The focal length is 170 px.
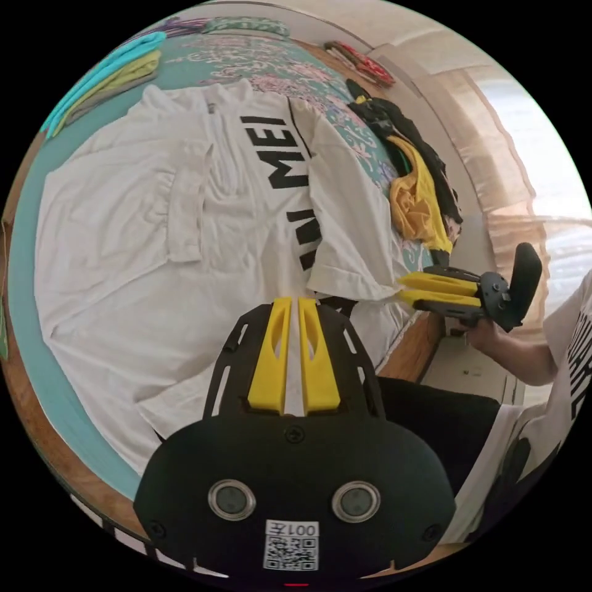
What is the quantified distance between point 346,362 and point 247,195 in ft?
0.76

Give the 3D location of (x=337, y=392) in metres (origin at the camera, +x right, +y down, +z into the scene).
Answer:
(0.016, 0.037, 0.064)

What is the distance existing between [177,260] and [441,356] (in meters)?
2.86

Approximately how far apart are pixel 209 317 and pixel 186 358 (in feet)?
0.17

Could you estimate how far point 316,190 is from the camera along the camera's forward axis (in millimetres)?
266

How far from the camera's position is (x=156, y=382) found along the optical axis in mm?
138

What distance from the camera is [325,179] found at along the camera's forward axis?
0.27m

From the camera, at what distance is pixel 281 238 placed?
228 mm

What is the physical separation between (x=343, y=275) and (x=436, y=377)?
2.45m

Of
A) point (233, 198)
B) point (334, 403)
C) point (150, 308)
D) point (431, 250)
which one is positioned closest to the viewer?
point (334, 403)

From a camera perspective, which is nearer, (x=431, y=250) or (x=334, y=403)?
(x=334, y=403)

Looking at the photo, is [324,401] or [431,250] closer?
[324,401]

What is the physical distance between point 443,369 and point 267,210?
2647 mm

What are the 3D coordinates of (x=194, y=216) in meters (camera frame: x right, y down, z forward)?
(-0.122, -0.100, 0.169)

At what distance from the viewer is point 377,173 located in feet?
1.24

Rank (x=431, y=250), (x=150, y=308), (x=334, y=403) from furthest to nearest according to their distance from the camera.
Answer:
(x=431, y=250)
(x=150, y=308)
(x=334, y=403)

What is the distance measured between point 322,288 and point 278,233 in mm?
96

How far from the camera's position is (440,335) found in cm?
214.4

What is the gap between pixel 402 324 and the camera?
1.076 ft

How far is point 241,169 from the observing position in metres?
0.20

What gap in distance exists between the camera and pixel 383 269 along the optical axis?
26.9 centimetres

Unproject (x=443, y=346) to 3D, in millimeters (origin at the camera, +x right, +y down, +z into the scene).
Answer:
(2140, 670, 1984)
